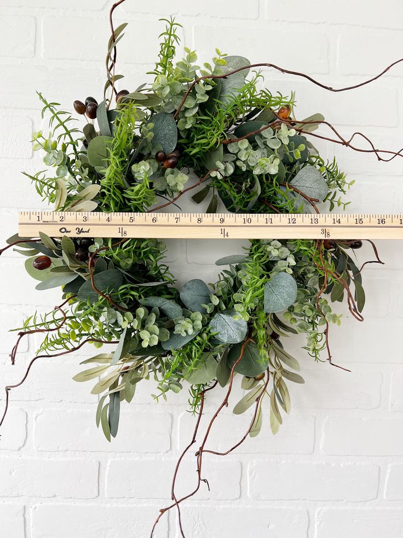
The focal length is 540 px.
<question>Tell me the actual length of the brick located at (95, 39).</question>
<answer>17.9 centimeters</answer>
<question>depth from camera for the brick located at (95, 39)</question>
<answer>70.4 centimeters</answer>
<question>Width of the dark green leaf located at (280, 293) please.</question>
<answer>3.9 centimeters</answer>
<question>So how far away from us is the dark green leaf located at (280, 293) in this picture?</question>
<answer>62.3 centimeters</answer>
